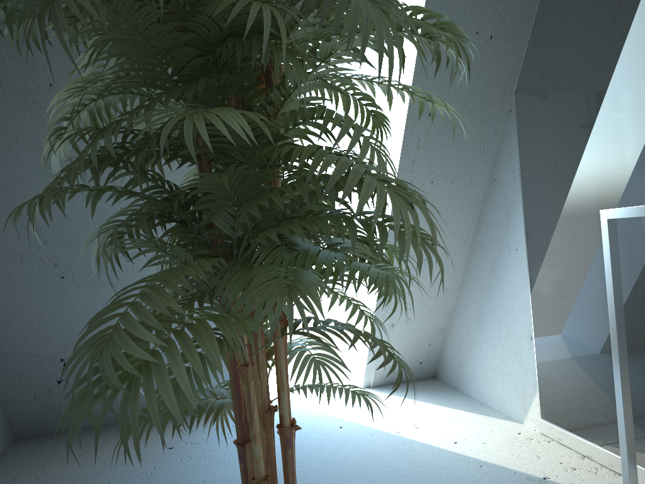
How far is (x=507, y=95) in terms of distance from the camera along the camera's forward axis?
2.23 meters

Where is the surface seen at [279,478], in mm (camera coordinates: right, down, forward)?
(-155, 852, 2013)

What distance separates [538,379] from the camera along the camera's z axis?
2226mm

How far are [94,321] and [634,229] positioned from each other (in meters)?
1.56

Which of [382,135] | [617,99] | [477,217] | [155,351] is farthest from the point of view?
[477,217]

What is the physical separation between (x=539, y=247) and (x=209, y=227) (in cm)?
147

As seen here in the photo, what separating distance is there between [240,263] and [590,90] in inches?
55.0

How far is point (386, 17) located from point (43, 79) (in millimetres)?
1481

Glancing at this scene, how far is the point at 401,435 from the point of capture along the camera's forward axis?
2339 millimetres

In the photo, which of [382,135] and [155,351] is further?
[382,135]

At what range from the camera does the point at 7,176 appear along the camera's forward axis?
1959mm

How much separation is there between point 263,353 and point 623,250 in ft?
4.02

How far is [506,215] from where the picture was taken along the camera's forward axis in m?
2.35

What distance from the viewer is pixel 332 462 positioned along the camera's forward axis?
2120mm

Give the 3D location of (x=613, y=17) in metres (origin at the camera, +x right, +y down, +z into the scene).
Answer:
(0.88, -0.68, 1.69)

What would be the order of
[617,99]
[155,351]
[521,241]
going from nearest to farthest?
1. [155,351]
2. [617,99]
3. [521,241]

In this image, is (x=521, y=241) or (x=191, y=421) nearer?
(x=191, y=421)

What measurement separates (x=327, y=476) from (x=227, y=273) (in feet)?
4.23

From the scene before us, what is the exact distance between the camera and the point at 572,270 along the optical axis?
6.46 ft

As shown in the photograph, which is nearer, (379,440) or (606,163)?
(606,163)

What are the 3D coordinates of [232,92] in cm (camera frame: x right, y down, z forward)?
(-18, -29, 110)

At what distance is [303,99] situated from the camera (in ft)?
3.62

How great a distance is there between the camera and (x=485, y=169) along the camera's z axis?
243 cm
